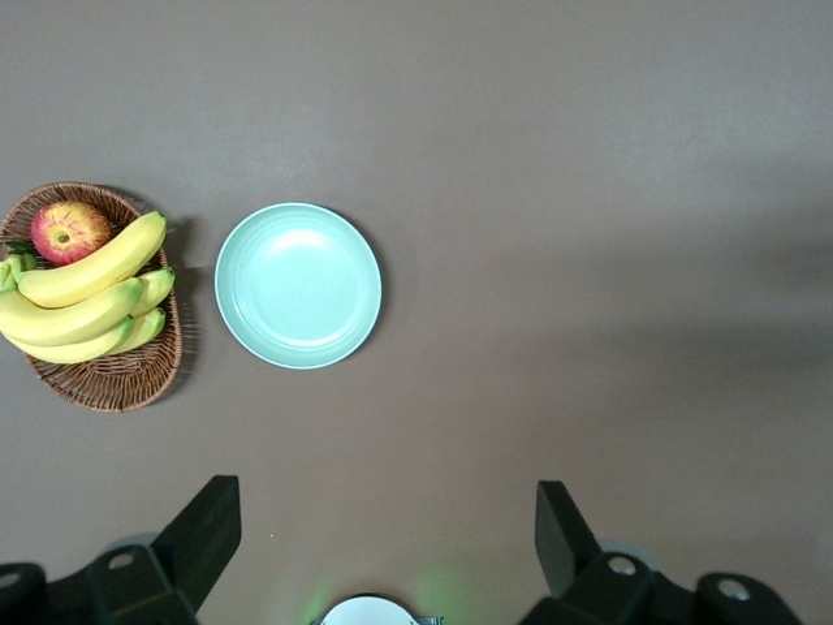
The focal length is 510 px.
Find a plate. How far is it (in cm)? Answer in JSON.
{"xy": [296, 276], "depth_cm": 61.3}
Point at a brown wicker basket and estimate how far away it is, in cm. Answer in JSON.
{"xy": [128, 380], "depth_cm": 64.4}
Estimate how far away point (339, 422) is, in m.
0.66
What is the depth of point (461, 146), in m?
0.58
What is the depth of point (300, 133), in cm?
58.0
